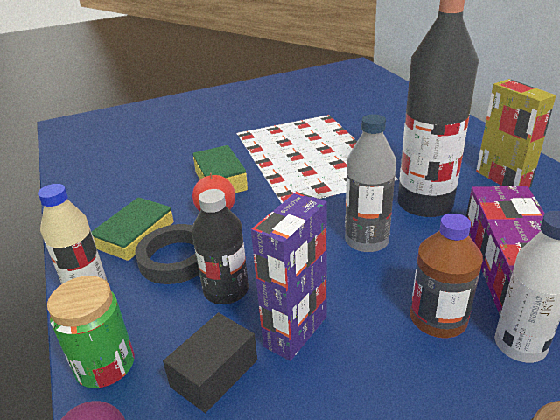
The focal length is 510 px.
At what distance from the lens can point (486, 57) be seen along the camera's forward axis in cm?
104.6

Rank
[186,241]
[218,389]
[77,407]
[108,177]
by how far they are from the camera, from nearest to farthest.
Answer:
[77,407], [218,389], [186,241], [108,177]

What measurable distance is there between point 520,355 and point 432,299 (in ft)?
0.360

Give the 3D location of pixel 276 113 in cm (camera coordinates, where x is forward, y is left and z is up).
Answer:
(113.2, 0.9, 21.6)

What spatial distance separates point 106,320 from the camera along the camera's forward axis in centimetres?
51.2

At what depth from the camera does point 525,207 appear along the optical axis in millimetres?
670

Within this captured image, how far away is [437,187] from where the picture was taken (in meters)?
0.751

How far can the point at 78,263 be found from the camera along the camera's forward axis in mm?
629

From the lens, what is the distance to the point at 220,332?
0.552 meters

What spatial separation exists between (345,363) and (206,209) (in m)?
0.235

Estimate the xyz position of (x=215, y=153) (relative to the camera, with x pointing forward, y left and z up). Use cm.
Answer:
(90.3, 11.5, 10.1)

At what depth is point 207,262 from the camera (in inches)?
24.15

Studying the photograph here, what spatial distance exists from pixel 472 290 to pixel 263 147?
1.801 feet

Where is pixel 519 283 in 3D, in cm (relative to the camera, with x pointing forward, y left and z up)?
(51.3, -24.2, -7.4)

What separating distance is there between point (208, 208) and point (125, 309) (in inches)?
7.36

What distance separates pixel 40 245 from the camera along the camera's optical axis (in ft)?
5.876

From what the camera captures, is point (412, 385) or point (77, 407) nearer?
point (77, 407)

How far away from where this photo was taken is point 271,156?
0.969 metres

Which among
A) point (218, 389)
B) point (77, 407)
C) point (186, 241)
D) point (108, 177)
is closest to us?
point (77, 407)

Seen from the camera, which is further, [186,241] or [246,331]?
[186,241]

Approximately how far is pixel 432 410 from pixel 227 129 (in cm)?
72.9

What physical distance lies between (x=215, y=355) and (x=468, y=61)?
479 mm
